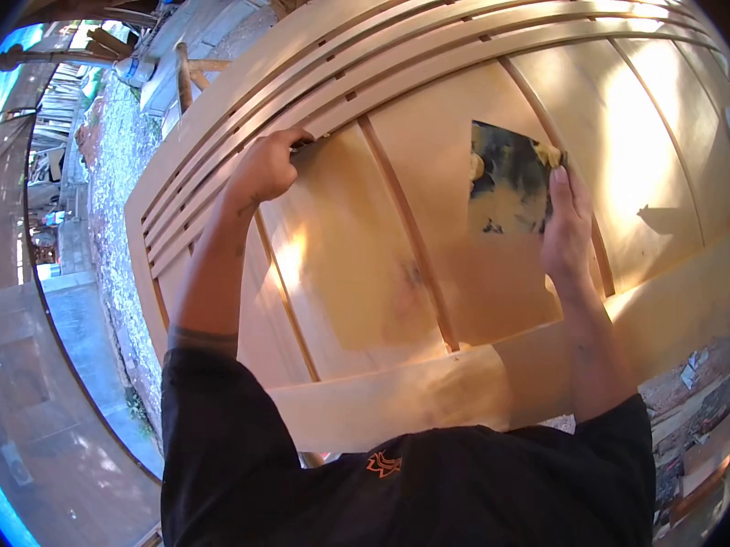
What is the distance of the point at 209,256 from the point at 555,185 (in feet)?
1.092

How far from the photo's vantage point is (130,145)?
9.001 feet

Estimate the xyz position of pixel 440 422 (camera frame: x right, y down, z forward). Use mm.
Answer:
(105, 202, 335)

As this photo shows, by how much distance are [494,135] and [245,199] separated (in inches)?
9.62

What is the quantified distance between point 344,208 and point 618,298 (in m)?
0.376

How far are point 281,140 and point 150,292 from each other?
0.623 meters

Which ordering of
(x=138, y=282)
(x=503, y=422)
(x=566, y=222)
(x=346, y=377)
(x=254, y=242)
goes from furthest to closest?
(x=138, y=282) > (x=254, y=242) > (x=346, y=377) > (x=503, y=422) > (x=566, y=222)

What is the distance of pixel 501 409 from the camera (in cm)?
30.0

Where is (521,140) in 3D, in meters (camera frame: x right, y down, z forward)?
(0.148, -0.127, 0.214)

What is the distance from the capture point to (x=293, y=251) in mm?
408

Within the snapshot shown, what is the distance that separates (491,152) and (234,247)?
0.869 ft

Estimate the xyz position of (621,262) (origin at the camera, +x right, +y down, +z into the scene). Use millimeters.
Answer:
(311, -17, 233)

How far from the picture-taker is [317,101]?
364 millimetres

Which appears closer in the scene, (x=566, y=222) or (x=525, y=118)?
(x=566, y=222)

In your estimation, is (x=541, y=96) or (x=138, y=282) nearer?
(x=541, y=96)

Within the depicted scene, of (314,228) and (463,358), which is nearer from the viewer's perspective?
(463,358)

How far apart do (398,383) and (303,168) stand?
1.092 feet

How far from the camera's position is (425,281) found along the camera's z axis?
340 mm

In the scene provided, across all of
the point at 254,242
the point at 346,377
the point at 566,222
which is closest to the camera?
the point at 566,222

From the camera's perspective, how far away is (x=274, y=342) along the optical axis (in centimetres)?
44.3

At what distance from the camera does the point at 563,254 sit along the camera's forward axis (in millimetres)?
208

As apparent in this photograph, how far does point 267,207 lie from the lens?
420 millimetres

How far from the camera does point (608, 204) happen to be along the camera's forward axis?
234 mm
